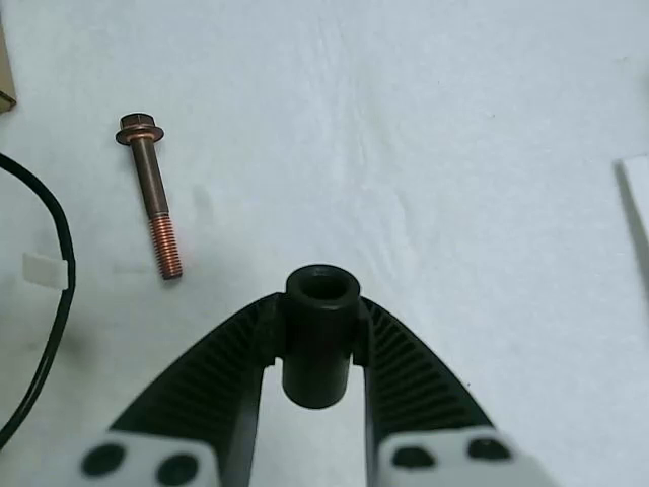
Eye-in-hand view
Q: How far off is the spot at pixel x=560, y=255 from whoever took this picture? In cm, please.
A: Roughly 19.5 cm.
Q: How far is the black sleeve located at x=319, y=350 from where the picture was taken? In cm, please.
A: 12.5 cm from the camera.
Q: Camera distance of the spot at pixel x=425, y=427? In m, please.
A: The spot at pixel x=425, y=427 sits about 0.084 m away.
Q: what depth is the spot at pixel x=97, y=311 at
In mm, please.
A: Somewhere near 201 mm.
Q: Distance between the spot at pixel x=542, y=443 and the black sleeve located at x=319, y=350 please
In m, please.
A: 0.123 m or so.
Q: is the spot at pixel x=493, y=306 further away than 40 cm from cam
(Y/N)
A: N
